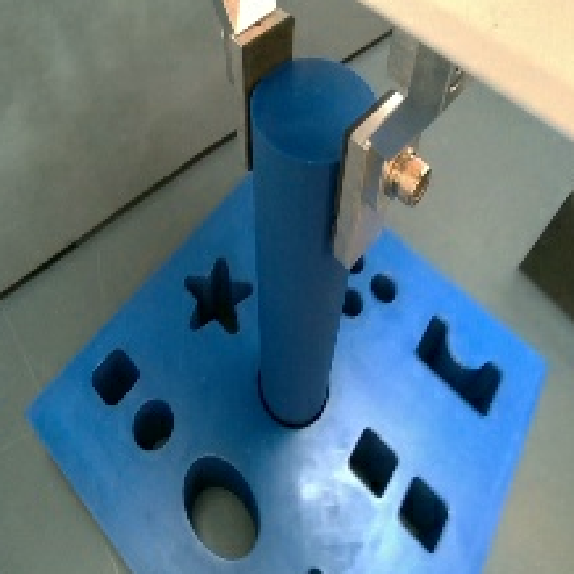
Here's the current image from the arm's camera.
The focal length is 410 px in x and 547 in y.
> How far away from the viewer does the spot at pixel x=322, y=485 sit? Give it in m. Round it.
0.23
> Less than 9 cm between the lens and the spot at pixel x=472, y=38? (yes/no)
Yes
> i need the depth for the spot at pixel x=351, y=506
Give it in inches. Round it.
9
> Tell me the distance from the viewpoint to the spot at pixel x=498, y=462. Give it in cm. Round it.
24
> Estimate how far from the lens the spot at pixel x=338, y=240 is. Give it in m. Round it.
0.13
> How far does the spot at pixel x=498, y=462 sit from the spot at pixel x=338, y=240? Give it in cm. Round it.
18
